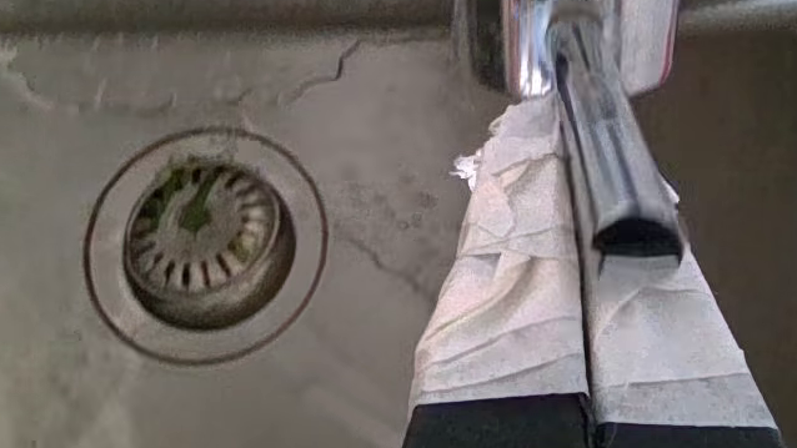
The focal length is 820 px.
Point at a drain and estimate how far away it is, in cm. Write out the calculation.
Pixel: (204, 242)
Edges: (86, 245), (324, 245)
Size in pixels = 324 - 86 = 238 px
Actual size ≈ 11.6 cm
Distance from the camera = focal length * actual size / size in pixels = 820 * 11.6 / 238 = 40.0 cm
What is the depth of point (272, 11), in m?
0.355
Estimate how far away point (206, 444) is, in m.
0.412
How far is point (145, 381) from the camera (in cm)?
39.5
